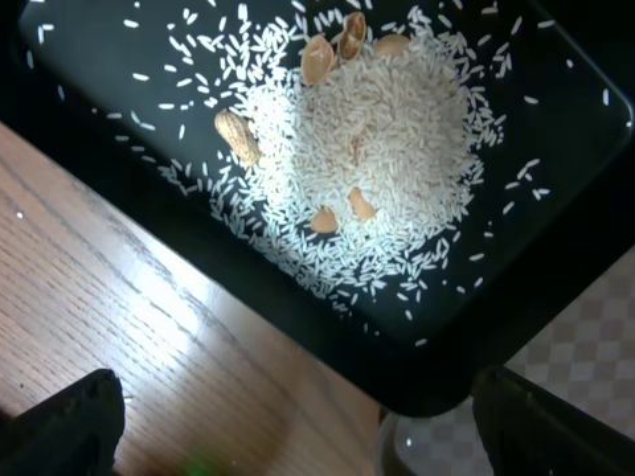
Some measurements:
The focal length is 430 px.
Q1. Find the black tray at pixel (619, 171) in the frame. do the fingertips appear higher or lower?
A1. In the frame, the fingertips appear lower than the black tray at pixel (619, 171).

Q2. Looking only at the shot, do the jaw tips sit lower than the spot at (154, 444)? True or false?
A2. False.

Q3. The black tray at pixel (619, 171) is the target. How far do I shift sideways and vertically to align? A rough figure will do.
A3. Go 15 cm right and 1 cm up.

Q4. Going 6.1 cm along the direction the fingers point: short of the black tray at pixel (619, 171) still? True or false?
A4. true

